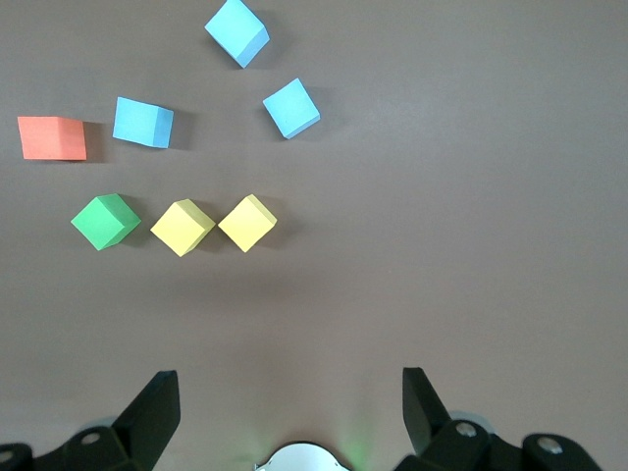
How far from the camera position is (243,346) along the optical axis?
68.2 centimetres

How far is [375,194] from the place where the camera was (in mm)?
622

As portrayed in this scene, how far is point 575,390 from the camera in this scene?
67.9cm

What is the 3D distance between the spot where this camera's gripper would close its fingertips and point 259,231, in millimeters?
426

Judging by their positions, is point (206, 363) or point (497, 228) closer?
point (497, 228)

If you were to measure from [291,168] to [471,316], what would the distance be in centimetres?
40.0

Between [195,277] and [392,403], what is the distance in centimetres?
42.3

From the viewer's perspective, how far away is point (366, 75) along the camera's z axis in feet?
1.927

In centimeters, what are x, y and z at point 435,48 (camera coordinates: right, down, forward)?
(18.2, -28.9, 57.7)

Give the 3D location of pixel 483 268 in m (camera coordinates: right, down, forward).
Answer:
(0.283, 0.053, 0.641)

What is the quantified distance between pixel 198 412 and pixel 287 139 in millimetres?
528

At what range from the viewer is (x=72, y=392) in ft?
2.329

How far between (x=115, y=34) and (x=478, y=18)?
55.8 centimetres

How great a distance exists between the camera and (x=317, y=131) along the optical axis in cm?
60.6

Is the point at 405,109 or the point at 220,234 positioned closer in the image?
the point at 405,109

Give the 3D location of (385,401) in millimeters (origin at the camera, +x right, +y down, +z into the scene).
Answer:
(127, 303, 695)

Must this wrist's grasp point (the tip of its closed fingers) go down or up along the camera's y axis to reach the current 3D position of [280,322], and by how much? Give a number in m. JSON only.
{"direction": "down", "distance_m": 0.091}

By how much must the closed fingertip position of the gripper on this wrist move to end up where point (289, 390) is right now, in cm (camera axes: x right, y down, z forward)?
(-3.7, 22.1, 53.2)

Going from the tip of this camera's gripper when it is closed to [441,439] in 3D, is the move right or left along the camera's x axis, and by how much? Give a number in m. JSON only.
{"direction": "right", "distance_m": 0.045}

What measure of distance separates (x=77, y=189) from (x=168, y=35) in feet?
0.967

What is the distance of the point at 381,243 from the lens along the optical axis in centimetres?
63.8

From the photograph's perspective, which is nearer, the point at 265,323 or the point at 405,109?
the point at 405,109

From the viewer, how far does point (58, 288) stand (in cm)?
66.9

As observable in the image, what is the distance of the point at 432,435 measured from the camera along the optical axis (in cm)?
11.3

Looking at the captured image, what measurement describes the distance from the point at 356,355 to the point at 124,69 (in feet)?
2.016
